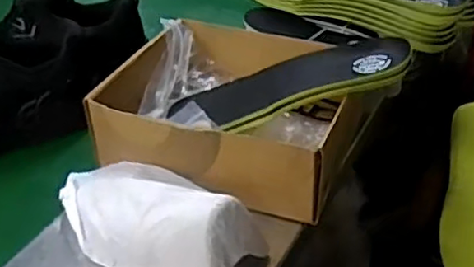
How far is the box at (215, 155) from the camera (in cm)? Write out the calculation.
Opposite edges: (97, 85), (346, 162)
Actual size: about 30.8 cm
Size in pixels = sqrt((346 - 97)^2 + (162 - 85)^2) = 261 px
Focal length: about 610 px
Distance = focal length * actual size / size in pixels = 610 * 30.8 / 261 = 72.0 cm
